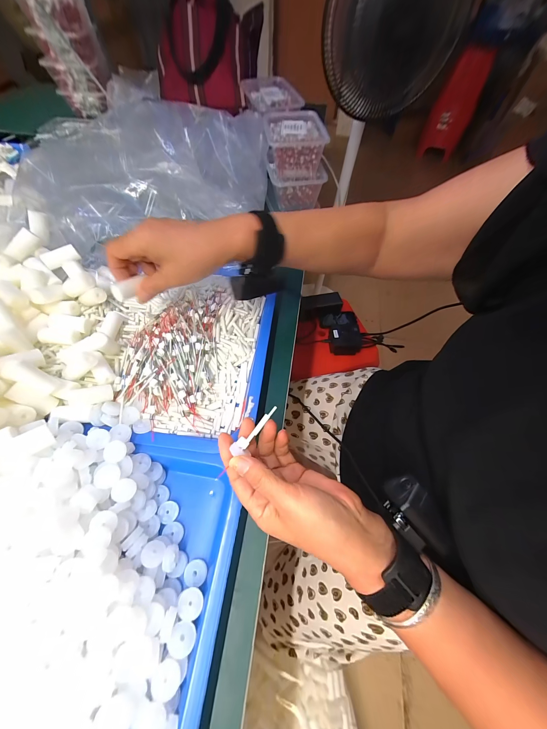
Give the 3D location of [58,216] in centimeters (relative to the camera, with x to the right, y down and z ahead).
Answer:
(-33.5, -23.1, 38.4)

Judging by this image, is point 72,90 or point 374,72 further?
point 72,90

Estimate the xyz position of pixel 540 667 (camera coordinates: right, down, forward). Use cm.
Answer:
(19.0, 21.6, 17.6)

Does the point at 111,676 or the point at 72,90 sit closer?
the point at 111,676

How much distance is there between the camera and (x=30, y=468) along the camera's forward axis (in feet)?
0.743

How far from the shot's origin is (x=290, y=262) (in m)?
0.319

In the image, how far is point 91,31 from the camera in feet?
2.234

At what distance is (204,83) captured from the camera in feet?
2.436

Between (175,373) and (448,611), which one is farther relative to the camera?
(175,373)

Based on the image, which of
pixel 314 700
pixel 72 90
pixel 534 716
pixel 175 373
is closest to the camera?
pixel 534 716

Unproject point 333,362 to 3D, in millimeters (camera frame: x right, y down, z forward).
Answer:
(168, -5, 694)

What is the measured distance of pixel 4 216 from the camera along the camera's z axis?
312 millimetres

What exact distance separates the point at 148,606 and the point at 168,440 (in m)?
0.138

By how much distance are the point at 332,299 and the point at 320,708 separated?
0.994 metres

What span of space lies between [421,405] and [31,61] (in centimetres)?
287.2

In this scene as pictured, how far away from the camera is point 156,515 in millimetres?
258

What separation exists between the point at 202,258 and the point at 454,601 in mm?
380

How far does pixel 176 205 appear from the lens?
41.4cm

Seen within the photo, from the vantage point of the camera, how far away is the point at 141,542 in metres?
0.234

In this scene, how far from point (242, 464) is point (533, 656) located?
25.3 cm

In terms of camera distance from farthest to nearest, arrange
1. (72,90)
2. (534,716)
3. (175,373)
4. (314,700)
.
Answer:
(72,90), (314,700), (175,373), (534,716)

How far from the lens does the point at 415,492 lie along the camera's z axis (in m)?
0.215

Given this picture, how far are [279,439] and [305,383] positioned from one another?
1.021 ft
